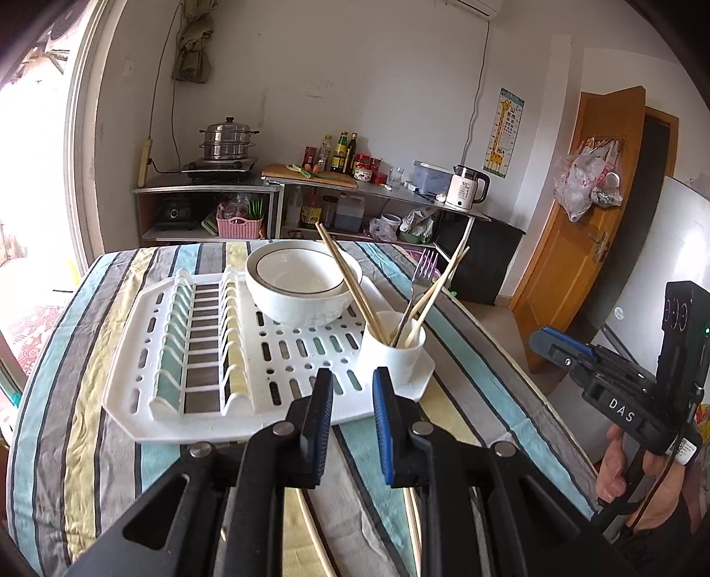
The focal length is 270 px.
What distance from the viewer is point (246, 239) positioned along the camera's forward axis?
1191 millimetres

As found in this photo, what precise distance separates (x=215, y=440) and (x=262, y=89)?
166.2 centimetres

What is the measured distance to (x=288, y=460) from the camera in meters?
0.069

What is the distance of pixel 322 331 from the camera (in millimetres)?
365

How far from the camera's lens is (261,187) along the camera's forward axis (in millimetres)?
1040

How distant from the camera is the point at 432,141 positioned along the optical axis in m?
1.440

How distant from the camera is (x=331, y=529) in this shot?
0.168 m

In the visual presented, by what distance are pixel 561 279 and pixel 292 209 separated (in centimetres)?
171.0

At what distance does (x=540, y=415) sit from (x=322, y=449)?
381 millimetres

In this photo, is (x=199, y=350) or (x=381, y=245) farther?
(x=381, y=245)

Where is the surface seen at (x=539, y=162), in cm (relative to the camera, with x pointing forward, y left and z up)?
(145.2, -139.8, 105.8)

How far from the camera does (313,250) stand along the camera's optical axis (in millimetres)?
396

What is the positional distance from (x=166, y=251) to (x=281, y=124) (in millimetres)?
1226

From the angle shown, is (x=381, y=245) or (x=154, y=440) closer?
(x=154, y=440)

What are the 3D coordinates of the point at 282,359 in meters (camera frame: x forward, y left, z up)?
(0.310, 0.080, -0.063)

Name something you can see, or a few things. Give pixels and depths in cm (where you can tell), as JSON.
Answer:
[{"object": "steamer pot", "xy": [229, 138], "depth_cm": 101.1}, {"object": "white dish rack", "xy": [200, 355], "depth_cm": 28.2}, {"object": "fork", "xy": [422, 271]}, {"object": "kettle", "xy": [466, 191], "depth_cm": 122.3}, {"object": "white bowl", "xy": [297, 284]}, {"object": "white utensil cup", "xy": [393, 355], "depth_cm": 27.0}]

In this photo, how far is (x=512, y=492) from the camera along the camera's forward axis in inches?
1.83

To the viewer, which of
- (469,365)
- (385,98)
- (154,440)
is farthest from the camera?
(385,98)
